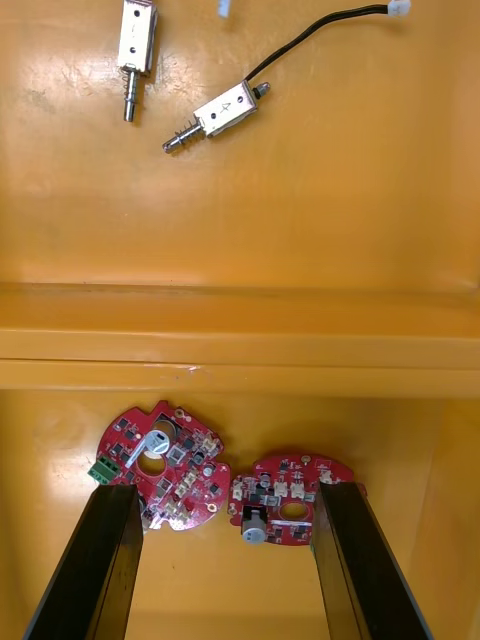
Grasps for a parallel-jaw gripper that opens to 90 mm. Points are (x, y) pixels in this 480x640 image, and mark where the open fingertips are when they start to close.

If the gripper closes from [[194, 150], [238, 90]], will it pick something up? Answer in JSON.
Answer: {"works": false, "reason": "finger_hits_object"}

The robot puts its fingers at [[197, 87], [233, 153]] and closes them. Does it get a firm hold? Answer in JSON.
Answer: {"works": true}

